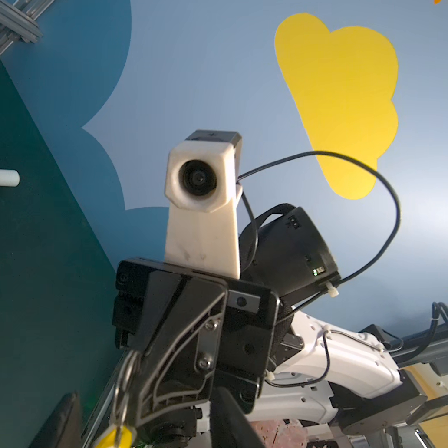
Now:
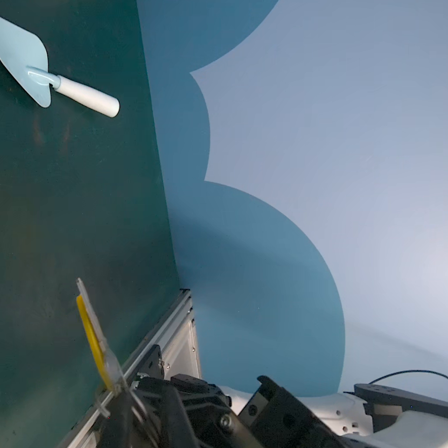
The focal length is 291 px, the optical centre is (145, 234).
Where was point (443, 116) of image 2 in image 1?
[275, 97]
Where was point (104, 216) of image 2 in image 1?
[35, 272]
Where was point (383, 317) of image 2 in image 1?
hidden
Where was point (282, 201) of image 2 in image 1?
hidden
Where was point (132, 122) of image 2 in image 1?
[40, 184]
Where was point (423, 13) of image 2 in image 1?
[229, 33]
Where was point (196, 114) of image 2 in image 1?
[99, 159]
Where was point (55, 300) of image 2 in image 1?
[3, 362]
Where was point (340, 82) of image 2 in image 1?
[197, 97]
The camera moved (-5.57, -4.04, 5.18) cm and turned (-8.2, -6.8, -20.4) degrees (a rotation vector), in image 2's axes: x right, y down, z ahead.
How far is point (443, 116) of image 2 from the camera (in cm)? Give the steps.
In image 1: (275, 97)
Lens distortion: small, but non-square pixels can throw off triangulation
Depth: about 46.1 cm
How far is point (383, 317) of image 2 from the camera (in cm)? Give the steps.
In image 1: hidden, so can't triangulate
Depth: about 55.9 cm
